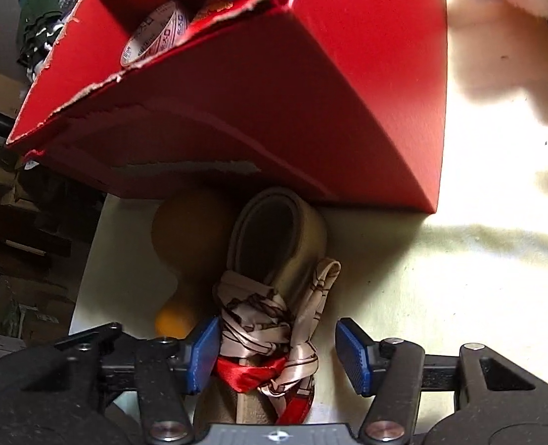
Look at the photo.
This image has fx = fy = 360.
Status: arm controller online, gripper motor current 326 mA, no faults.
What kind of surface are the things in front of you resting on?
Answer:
A pale, cream-coloured tabletop
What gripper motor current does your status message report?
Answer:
326 mA
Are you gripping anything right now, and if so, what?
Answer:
No, your fingers are open on either side of the ribbon-wrapped brown object, and nothing is clearly gripped.
The scarf knot near (269, 333): how much farther than the red box near (306, 86), in cm? A rough figure will do.
Answer:
4 cm.
Please determine whether the surface at (476, 220) is closer to the camera than the surface at (357, 202).
Answer:
Yep.
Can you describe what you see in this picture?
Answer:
A brown, looped object wrapped in patterned and red ribbon lies on a pale surface beside a rounded orange-brown object, with a red box next to them and a gripper with blue-tipped fingers in the foreground.
